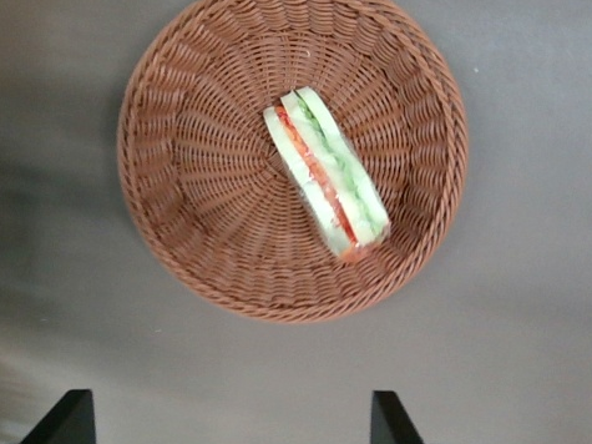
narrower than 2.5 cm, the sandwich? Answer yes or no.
no
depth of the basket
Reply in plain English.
The basket has a depth from the camera of 45.8 cm.
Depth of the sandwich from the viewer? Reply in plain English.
The camera is separated from the sandwich by 36.8 cm.
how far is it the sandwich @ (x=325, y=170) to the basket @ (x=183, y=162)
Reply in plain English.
The distance of the sandwich from the basket is about 15.5 cm.
